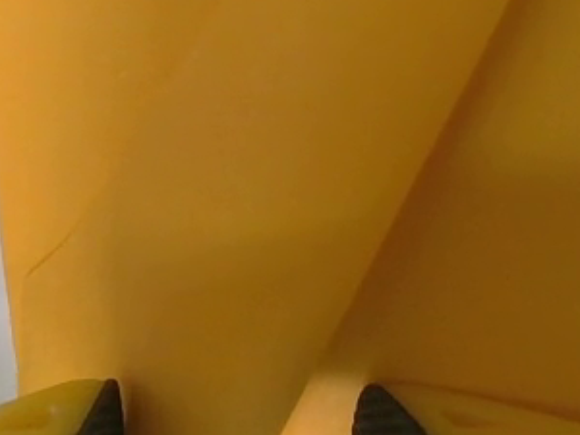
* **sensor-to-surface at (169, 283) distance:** 9.3 cm.
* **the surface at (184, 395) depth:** 9.8 cm.
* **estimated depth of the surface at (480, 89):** 7.3 cm.
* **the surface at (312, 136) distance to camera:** 7.9 cm.
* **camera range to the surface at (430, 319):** 8.5 cm.
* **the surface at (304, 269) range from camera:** 8.6 cm.
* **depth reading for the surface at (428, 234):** 8.1 cm.
